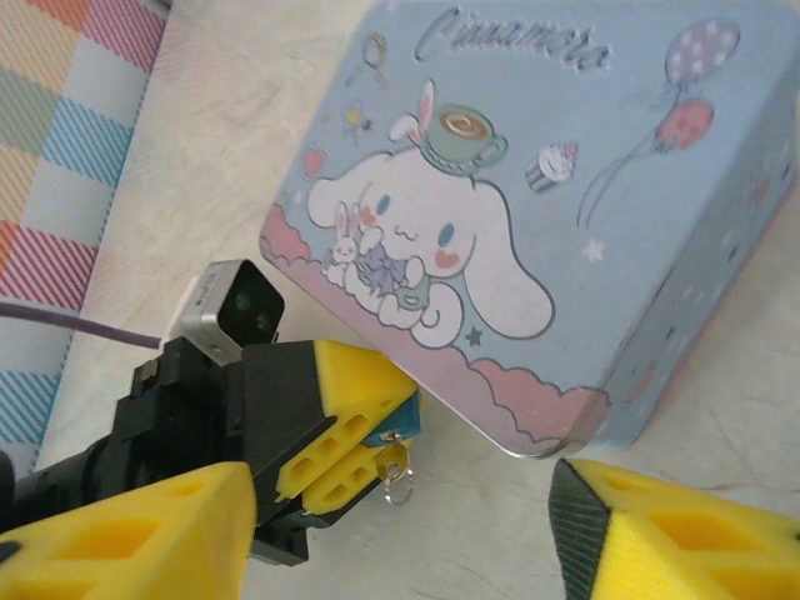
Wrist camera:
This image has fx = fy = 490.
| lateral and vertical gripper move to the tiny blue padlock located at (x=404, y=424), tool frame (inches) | right by 0.1, down by 2.0 |
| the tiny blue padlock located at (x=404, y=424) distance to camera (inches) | 7.3 |
